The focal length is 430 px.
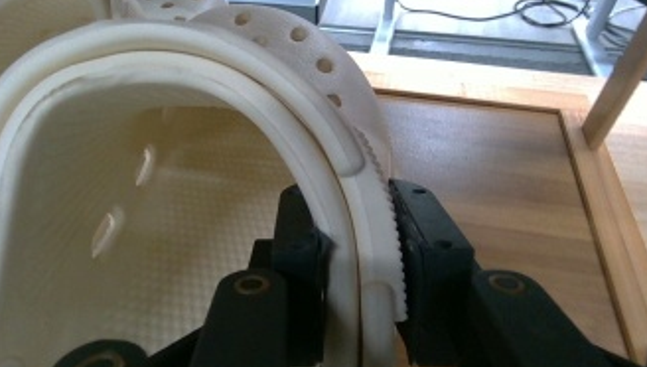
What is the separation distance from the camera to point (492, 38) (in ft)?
5.194

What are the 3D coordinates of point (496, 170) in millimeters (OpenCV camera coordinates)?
(95, -7, 238)

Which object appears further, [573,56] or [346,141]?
[573,56]

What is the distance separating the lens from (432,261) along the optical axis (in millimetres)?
74

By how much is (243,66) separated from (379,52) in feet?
4.775

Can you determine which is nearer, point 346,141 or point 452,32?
point 346,141

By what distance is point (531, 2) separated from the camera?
1760 millimetres

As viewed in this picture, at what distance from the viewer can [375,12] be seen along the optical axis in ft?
5.448

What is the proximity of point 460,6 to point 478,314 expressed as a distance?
6.118 feet

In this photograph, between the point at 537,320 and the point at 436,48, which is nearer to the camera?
the point at 537,320

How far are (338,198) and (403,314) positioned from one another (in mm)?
24

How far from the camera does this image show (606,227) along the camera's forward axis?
20.9 cm

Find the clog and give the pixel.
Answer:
(144, 200)

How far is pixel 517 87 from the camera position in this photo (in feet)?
0.946

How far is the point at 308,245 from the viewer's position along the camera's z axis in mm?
75

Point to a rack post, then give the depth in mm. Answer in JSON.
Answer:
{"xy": [640, 44], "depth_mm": 213}

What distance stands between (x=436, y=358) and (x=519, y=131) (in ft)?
0.718

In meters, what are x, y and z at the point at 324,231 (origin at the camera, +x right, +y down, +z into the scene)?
(0.000, 0.009, 0.081)

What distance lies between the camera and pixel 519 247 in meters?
0.203
